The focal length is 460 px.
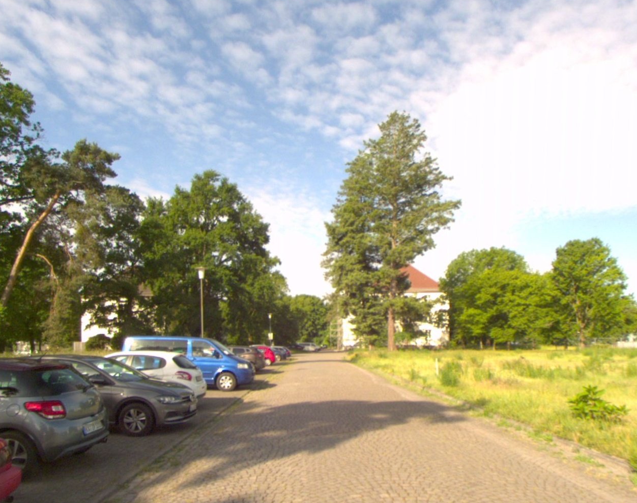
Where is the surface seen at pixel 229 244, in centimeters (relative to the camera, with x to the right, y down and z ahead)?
(-1280, -79, 6831)

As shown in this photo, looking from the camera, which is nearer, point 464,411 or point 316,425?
point 316,425

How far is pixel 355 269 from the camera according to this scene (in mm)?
59651

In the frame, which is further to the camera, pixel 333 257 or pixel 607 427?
pixel 333 257

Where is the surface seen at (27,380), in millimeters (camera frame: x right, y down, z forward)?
(-3576, 1573, 5466)

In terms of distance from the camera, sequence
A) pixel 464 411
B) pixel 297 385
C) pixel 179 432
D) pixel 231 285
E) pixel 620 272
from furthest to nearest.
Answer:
pixel 231 285 → pixel 620 272 → pixel 297 385 → pixel 464 411 → pixel 179 432

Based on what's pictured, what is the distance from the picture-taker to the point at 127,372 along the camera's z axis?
936 cm

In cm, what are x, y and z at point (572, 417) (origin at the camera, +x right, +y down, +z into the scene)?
(415, 268, 721)

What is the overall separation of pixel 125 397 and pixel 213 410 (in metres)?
4.33

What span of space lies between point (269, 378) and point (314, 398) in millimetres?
9602

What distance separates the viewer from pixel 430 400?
13485 millimetres

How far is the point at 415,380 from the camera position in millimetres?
17590

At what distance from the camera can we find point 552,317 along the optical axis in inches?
1810

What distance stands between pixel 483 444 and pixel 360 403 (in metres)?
5.27

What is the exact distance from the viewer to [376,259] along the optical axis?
58.8 metres

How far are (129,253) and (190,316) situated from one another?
39.1 ft

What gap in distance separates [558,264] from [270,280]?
36829 millimetres

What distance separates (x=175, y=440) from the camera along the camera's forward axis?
7.94 m

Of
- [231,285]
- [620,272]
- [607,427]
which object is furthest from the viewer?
[231,285]

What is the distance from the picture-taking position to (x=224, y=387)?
15.6 meters

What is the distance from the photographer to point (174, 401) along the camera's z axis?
8174 millimetres

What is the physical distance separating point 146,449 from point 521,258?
81.6 meters

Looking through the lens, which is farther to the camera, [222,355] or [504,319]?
[504,319]
